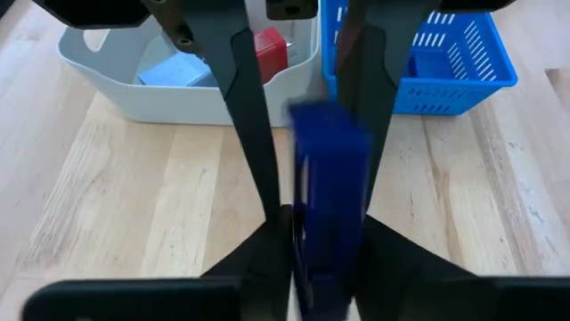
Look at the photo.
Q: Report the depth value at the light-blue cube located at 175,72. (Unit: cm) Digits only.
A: 26.7
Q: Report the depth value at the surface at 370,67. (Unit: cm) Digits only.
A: 8.0
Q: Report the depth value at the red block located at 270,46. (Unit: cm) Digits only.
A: 25.5
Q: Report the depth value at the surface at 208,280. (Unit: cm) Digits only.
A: 3.6
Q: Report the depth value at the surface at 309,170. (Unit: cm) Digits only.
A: 6.5
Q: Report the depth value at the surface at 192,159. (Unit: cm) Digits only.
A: 25.9
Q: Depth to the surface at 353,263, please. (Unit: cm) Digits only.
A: 7.7
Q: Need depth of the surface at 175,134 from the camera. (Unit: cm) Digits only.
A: 27.1
